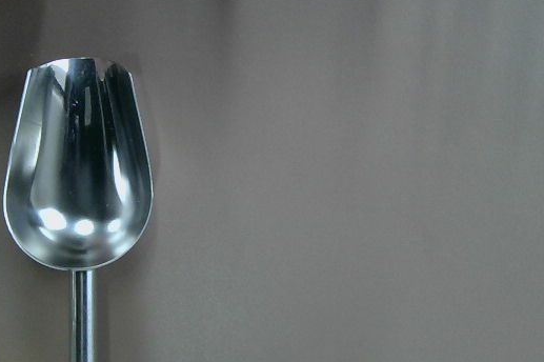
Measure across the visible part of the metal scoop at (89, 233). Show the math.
True size ~ 8.6 cm
Endpoints: (5, 219), (137, 241)
Size in pixels = sqrt((137 - 5)**2 + (241 - 219)**2) = 134 px
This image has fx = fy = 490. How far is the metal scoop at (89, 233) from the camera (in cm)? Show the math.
Distance from the camera = focal length * true size / size in pixels = 490 * 8.6 / 134 = 31.4 cm
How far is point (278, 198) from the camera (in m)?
0.375
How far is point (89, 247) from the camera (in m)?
0.328
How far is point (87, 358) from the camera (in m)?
0.327
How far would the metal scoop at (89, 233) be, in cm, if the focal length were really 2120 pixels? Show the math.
Distance from the camera = focal length * true size / size in pixels = 2120 * 8.6 / 134 = 136.1 cm
